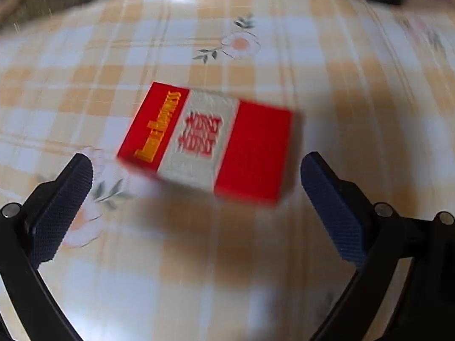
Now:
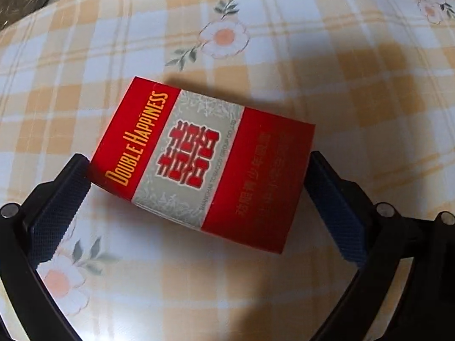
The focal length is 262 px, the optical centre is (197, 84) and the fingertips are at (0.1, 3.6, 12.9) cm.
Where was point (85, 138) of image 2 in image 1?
[123, 104]
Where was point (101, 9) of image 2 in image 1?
[144, 12]
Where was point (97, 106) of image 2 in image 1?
[135, 83]
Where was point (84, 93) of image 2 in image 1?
[125, 72]
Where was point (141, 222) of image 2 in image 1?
[157, 181]
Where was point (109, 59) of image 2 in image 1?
[148, 50]
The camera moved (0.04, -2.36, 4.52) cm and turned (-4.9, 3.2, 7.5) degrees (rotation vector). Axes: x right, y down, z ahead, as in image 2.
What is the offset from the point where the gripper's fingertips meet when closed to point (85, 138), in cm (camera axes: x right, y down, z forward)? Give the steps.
In image 1: (123, 104)
Lens distortion: large, but it has little effect on this depth
With the camera's turn undone = (123, 104) rotated by (4.9, -3.2, -7.5) degrees = (109, 92)
Disparity in y = 92 - 138 = -46 px
Pixels from centre = 92 - 84 = 8 px
Depth = (focal length · move down - pixels from centre · move ahead) / disparity = (262 · (-2.36) - 8 · 4.52) / (-46) = (-618.32 - 36.16) / (-46) = -654.48 / (-46) = 14.2 cm
Right of the camera ≈ -6.6 cm
Down from the camera ≈ 3.2 cm
From the fingertips = (right, down, depth) - fingertips = (-6.6, 3.2, 14.2) - (0.1, 3.6, 12.9) = (-6.7, -0.4, 1.3) cm
Would the fingertips close on that exact spot? no
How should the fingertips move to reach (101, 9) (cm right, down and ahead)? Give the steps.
In image 1: (144, 12)
Lens distortion: too large to triangulate
Estimated depth ≈ 19.0 cm
Right of the camera ≈ -7.6 cm
Down from the camera ≈ -5.9 cm
From the fingertips = (right, down, depth) - fingertips = (-7.6, -5.9, 19.0) - (0.1, 3.6, 12.9) = (-7.7, -9.5, 6.1) cm
Would the fingertips close on that exact spot? no
